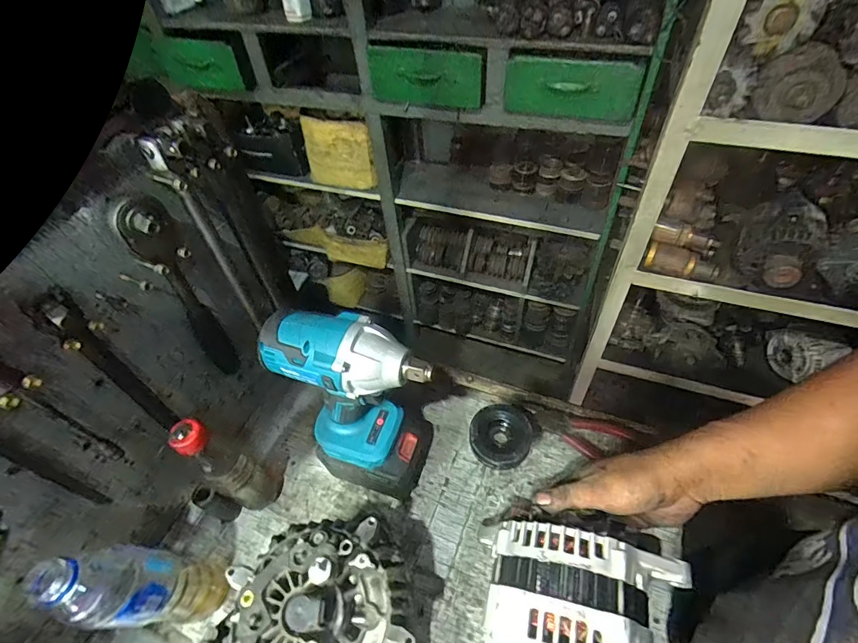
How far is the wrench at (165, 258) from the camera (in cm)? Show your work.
Edge pixels: (120, 202), (240, 368)
Physical size across the view ≈ 21.6 cm
Apparent size = √((240 - 120)² + (368 - 202)²) = 205 px
Focal length ≈ 420 px
Distance from the camera = focal length × physical size / apparent size = 420 × 21.6 / 205 = 44.3 cm
